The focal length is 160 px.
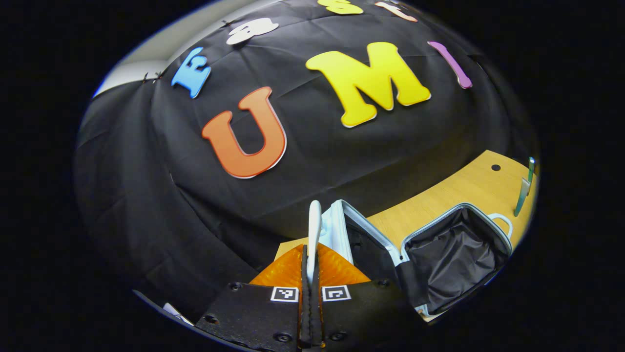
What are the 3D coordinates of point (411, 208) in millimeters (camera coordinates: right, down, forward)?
(346, 122, 449)

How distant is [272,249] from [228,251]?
20.8 cm

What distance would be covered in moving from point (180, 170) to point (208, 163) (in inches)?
6.53

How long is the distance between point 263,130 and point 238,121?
0.11m

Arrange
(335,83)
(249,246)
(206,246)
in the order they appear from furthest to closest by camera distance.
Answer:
1. (249,246)
2. (206,246)
3. (335,83)

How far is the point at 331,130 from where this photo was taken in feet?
1.41

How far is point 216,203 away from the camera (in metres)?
0.54

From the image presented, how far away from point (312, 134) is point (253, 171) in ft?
0.79

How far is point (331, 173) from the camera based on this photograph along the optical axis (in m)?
0.48

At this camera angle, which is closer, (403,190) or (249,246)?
(403,190)

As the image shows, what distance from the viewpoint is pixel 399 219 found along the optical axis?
17.42 inches

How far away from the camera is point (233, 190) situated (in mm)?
533

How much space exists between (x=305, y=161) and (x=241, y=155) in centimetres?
22.3

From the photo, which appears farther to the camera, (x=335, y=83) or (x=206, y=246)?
(x=206, y=246)

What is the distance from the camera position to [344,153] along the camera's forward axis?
1.473 ft

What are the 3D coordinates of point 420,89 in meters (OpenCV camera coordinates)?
(0.351, -0.325, 0.328)

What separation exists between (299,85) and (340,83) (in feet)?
0.41

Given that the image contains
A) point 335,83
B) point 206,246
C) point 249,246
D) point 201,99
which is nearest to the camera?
point 335,83

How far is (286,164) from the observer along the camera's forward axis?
1.586ft

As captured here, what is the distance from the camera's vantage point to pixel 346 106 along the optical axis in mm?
396

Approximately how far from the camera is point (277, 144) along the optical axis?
46.5 centimetres

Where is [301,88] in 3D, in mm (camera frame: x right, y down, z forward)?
(-31, -308, 398)

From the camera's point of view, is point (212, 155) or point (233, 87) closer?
point (233, 87)
